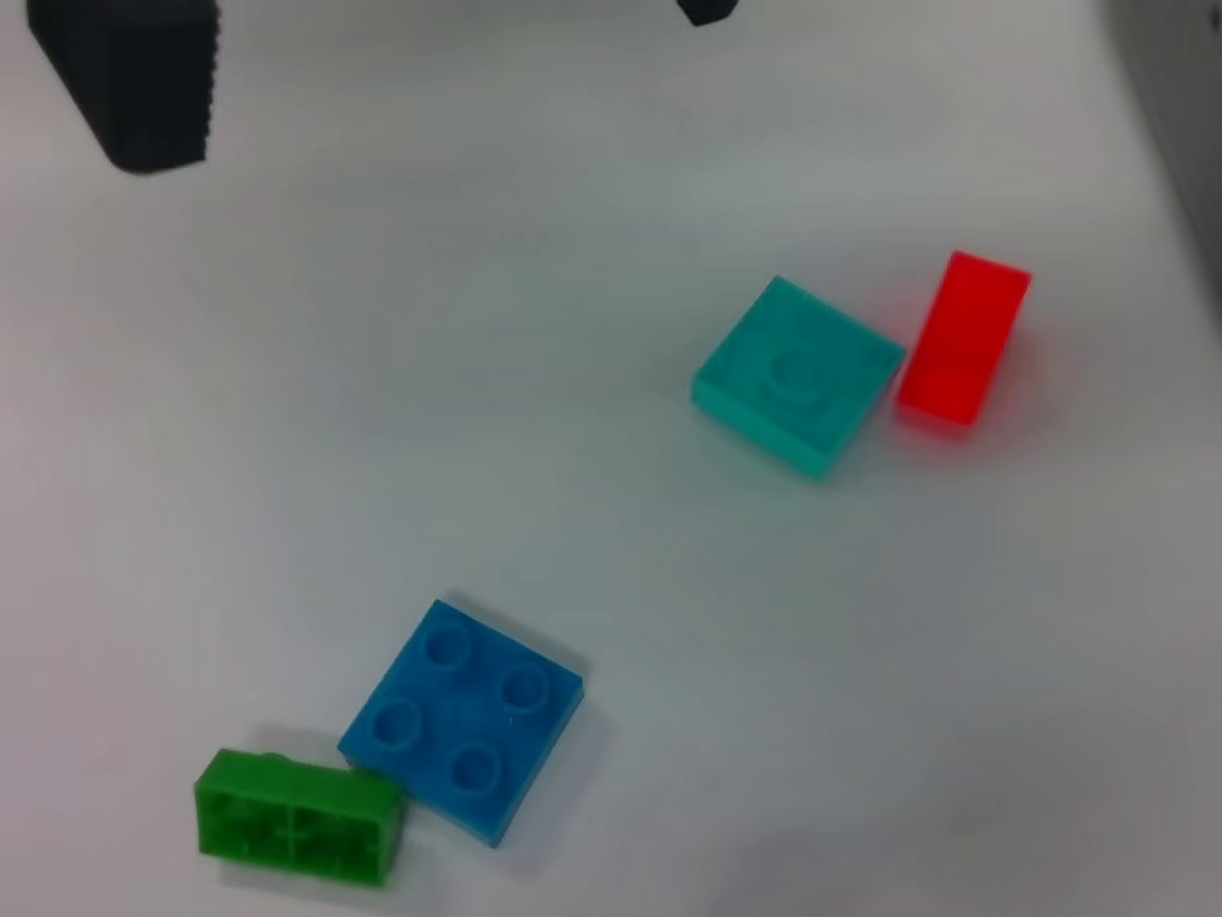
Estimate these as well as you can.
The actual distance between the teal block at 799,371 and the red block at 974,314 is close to 0.035m.
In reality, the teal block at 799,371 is 0.032m wide.
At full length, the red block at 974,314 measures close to 0.031m.
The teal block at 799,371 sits 0.227m from the camera.
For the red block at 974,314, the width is 0.015m.
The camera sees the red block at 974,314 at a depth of 0.224m.
